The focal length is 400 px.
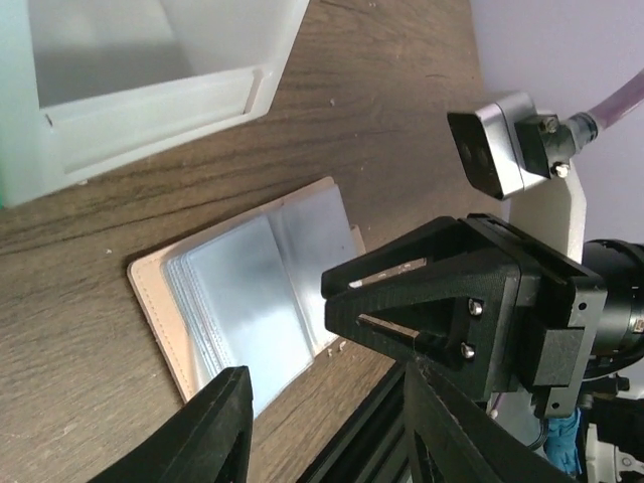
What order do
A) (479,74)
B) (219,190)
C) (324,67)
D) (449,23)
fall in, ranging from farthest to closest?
(479,74) → (449,23) → (324,67) → (219,190)

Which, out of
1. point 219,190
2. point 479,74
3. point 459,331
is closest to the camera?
point 459,331

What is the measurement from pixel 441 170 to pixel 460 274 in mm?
329

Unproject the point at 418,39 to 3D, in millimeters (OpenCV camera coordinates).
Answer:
(102, -228, 434)

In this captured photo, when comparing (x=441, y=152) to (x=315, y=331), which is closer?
(x=315, y=331)

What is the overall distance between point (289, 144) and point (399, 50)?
216 mm

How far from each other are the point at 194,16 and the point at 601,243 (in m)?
0.224

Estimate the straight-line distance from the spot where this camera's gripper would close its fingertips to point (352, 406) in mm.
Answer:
217

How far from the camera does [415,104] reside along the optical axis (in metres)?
0.416

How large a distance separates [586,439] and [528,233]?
4.577 feet

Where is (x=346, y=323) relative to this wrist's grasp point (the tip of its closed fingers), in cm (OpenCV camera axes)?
(0.9, 0.0, 8.2)

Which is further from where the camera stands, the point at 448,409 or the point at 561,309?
the point at 561,309

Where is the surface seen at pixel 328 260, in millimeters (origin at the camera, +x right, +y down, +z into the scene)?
(2, 10, 259)

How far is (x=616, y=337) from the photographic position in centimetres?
17.5

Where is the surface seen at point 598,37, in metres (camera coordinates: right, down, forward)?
(0.397, -0.302, 0.569)

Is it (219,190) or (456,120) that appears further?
(219,190)

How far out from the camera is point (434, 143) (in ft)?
1.475

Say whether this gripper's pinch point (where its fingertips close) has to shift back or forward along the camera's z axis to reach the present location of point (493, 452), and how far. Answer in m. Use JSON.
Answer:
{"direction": "back", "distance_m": 0.040}

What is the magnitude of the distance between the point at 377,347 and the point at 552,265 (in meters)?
0.081

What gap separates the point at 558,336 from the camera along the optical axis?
0.482 feet

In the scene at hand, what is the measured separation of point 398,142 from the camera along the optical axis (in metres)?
0.380

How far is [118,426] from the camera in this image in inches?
6.37

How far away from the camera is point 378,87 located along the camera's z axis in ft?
1.167

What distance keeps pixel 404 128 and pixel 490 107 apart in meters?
0.243

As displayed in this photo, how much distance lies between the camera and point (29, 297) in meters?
0.141

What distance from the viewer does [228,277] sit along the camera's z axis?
19.5cm

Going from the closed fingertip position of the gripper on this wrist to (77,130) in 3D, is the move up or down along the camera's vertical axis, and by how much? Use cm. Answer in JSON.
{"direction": "up", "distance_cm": 6.8}
